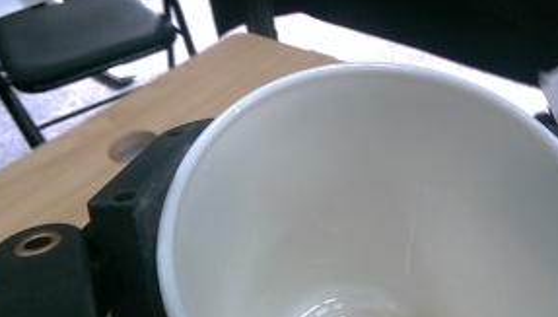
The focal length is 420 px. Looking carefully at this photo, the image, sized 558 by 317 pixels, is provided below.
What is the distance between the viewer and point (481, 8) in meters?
1.08

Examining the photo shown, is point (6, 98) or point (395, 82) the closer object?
point (395, 82)

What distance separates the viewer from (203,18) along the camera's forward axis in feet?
6.12

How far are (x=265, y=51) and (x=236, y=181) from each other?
0.50 metres

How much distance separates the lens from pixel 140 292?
75 millimetres

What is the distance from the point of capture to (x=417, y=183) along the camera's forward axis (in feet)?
0.31

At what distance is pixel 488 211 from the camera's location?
0.08 metres

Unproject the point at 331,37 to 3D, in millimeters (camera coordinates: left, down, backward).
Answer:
(-205, -467, -1593)

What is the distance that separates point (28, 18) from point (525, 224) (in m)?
1.30

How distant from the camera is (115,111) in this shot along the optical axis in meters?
0.49

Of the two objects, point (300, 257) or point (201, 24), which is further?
point (201, 24)

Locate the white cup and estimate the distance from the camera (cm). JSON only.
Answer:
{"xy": [385, 222], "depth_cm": 10.3}

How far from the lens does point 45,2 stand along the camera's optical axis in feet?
5.50

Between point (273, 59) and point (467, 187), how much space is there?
1.578ft

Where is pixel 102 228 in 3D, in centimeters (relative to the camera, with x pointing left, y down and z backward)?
(2.8, 1.1, -7.3)

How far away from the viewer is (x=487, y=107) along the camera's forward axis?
77 millimetres

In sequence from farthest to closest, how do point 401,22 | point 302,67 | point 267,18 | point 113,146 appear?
point 267,18
point 401,22
point 302,67
point 113,146

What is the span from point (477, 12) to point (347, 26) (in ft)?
1.56
